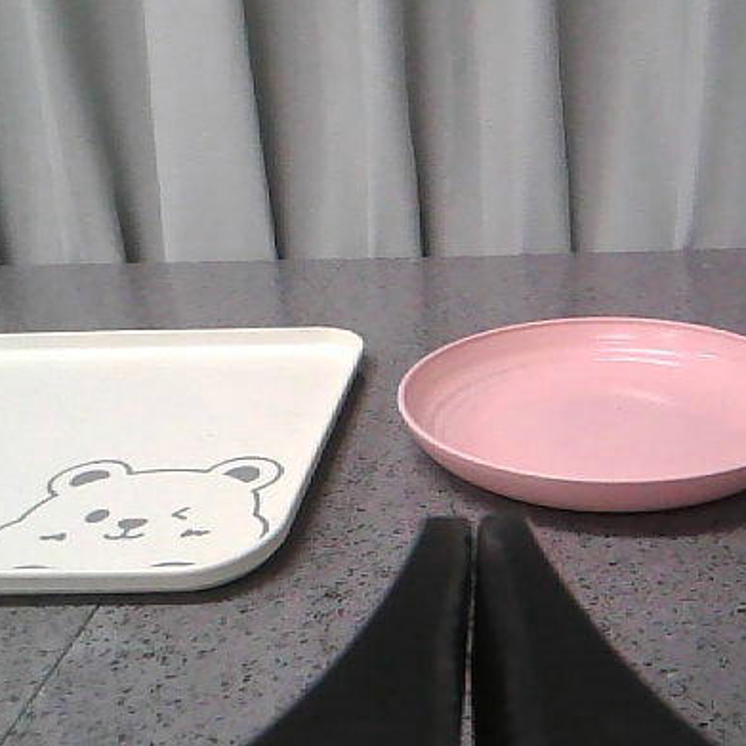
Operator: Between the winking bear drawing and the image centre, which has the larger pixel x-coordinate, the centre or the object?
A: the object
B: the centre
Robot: B: the centre
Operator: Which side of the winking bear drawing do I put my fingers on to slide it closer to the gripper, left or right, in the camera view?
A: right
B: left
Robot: B: left
